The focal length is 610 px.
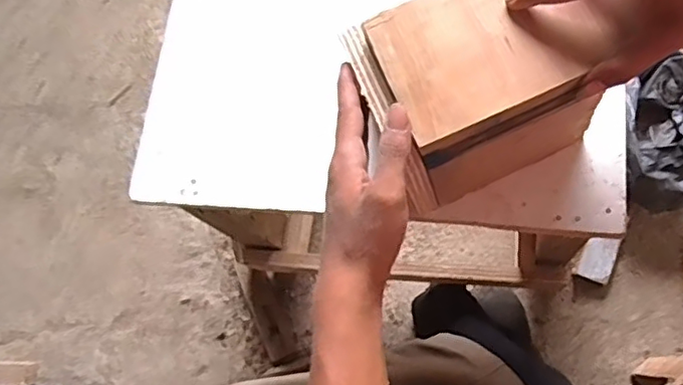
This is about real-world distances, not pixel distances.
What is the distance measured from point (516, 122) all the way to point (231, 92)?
0.293m

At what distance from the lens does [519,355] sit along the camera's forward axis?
63.8cm

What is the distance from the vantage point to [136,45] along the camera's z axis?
0.902 metres

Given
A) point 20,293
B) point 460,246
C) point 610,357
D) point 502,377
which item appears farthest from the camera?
point 20,293

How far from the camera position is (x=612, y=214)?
46.3 centimetres

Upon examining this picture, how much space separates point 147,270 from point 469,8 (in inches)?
21.66

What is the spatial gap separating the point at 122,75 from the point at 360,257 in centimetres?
61.5

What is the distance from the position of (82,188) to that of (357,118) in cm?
54.7

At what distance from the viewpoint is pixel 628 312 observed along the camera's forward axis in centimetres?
68.3

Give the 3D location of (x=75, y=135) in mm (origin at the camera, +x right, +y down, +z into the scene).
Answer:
(-331, -76, 879)

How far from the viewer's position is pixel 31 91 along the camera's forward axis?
91.0 cm

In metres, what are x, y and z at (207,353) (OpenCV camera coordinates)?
(-0.149, 0.190, 0.774)

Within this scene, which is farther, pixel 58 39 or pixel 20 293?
pixel 58 39

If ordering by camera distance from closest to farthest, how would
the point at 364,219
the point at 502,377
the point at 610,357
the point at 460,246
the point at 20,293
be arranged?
the point at 364,219
the point at 502,377
the point at 610,357
the point at 460,246
the point at 20,293

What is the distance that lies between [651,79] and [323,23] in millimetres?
411

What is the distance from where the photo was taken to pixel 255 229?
2.205 ft

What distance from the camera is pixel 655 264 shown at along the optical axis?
683mm

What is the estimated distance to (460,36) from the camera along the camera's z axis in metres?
0.410

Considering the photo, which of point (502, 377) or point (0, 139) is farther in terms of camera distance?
point (0, 139)

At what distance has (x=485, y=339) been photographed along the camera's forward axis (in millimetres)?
638

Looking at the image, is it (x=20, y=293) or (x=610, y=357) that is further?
(x=20, y=293)

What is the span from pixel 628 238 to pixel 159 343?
1.898 ft

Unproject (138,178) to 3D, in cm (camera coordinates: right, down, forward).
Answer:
(-16.8, -1.3, 57.4)
